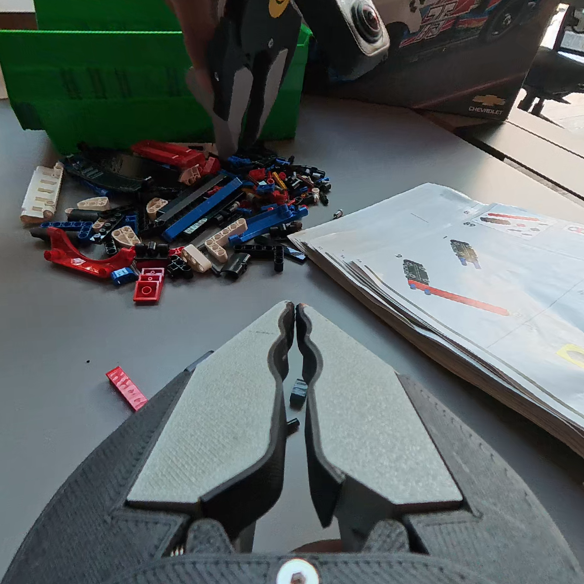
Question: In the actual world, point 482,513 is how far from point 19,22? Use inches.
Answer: Just about 26.8 in.

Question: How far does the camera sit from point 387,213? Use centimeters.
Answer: That's 34.6 cm.

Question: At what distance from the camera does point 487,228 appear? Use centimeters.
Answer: Point 487,228 sits about 31.7 cm away.

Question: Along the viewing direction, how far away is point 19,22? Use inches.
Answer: About 19.5 in from the camera.

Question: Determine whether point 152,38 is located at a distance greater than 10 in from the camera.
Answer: yes

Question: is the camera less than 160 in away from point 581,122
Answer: yes

